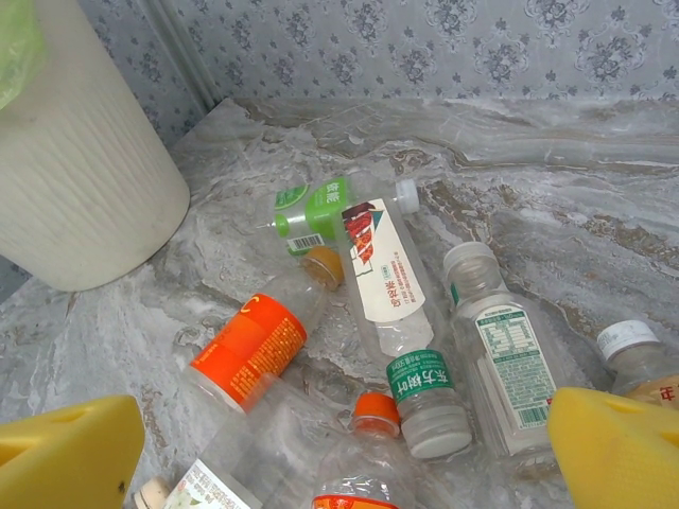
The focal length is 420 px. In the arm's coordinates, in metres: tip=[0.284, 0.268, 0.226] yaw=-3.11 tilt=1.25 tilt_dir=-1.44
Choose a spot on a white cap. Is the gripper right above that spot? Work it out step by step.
White cap: at (623, 334)
Where the gripper would land: below the image
Error right in the image ≈ 0.127 m
Error up in the image ≈ 0.097 m
Image right, in the arm's axes = (cos(yaw), sin(yaw)) = (cos(-3.11), sin(-3.11)) = (-1.000, -0.032)
Image up, in the arm's axes = (-sin(yaw), cos(yaw)) = (0.032, -1.000)
Move = error right · image right + error up · image up = 0.127 · (-1.000, -0.032) + 0.097 · (0.032, -1.000) = (-0.124, -0.101) m
Goal = tip + move = (0.284, 0.268) + (-0.124, -0.101) = (0.160, 0.167) m
Distance to move = √((-0.124)² + (-0.101)²) = 0.160 m
Lined up (within 0.02 m)? 0.160 ≥ 0.02, so no
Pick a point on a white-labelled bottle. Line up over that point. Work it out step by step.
White-labelled bottle: at (515, 373)
Where the gripper would land: below the image
Error right in the image ≈ 0.058 m
Error up in the image ≈ 0.077 m
Image right, in the arm's axes = (cos(yaw), sin(yaw)) = (cos(-3.11), sin(-3.11)) = (-1.000, -0.032)
Image up, in the arm's axes = (-sin(yaw), cos(yaw)) = (0.032, -1.000)
Move = error right · image right + error up · image up = 0.058 · (-1.000, -0.032) + 0.077 · (0.032, -1.000) = (-0.056, -0.079) m
Goal = tip + move = (0.284, 0.268) + (-0.056, -0.079) = (0.228, 0.189) m
Distance to move = √((-0.056)² + (-0.079)²) = 0.097 m
Lined up before moving (within 0.02 m)? 0.097 ≥ 0.02, so no
